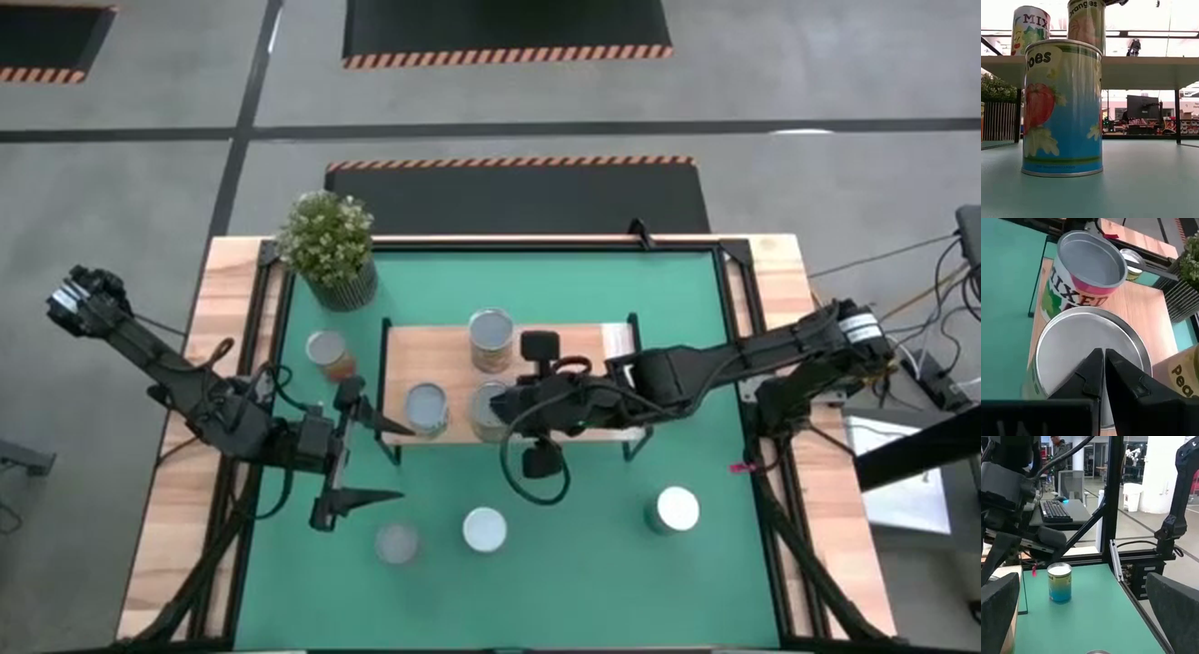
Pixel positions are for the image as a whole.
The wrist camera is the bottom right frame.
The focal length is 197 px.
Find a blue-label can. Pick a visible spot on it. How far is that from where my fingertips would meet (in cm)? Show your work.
Where the fingertips would meet: at (1083, 581), depth ≈ 11.0 cm
Blue-label can: at (1059, 582), depth ≈ 53.0 cm
Forward = object depth - fingertip depth = 53.0 - 11.0 = 42.0 cm
Right of the fingertips ≈ -2.6 cm
Down from the fingertips ≈ 7.6 cm
Straight-line distance = √(forward² + right² + down²) = √(42.0² + (-2.6)² + 7.6²) = 42.8 cm
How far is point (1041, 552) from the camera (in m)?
0.28
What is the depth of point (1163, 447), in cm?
391.5
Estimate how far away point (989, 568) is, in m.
0.22
